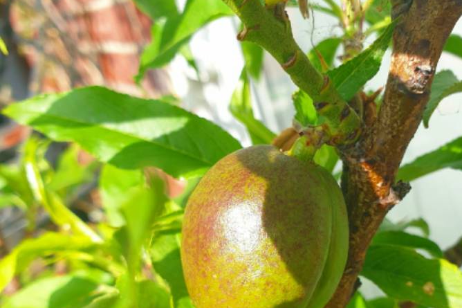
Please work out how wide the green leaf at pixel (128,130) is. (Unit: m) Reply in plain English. To grasp the green leaf at pixel (128,130), the gripper must open about 0.020 m.
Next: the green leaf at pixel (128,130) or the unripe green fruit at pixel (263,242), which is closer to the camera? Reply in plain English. In the depth comparison of the green leaf at pixel (128,130) and the unripe green fruit at pixel (263,242), the closer one is the unripe green fruit.
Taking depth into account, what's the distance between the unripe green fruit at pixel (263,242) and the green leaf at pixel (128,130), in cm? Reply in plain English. The distance of the unripe green fruit at pixel (263,242) from the green leaf at pixel (128,130) is about 6.8 cm.
